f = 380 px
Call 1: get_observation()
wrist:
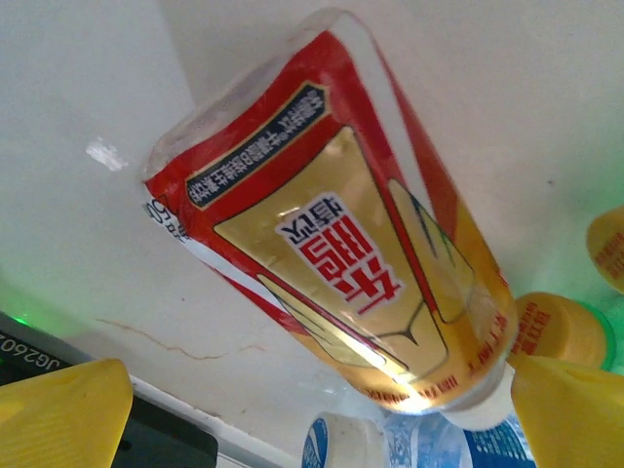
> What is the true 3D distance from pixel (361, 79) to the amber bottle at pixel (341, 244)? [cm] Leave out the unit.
3.1
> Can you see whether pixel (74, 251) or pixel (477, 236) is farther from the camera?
pixel (74, 251)
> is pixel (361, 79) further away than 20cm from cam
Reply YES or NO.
NO
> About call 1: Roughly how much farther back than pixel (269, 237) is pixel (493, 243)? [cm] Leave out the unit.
7.6
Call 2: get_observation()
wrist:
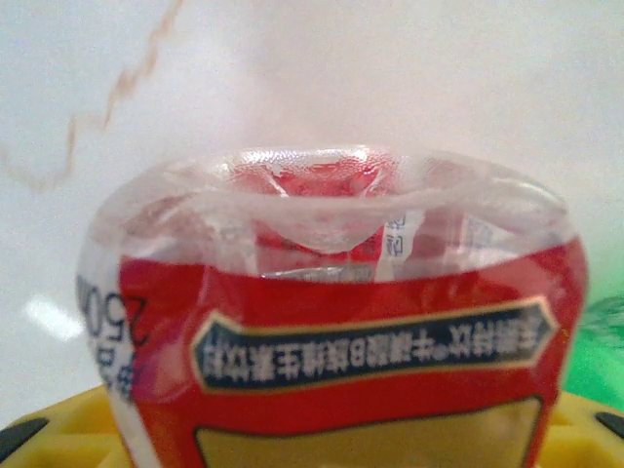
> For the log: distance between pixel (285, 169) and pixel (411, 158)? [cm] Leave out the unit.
5.4
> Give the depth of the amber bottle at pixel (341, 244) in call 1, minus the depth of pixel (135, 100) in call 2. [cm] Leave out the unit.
-5.3
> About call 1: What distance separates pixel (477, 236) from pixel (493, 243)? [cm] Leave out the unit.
6.2
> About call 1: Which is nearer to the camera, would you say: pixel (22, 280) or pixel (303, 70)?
pixel (303, 70)
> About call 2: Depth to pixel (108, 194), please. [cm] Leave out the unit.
13.0
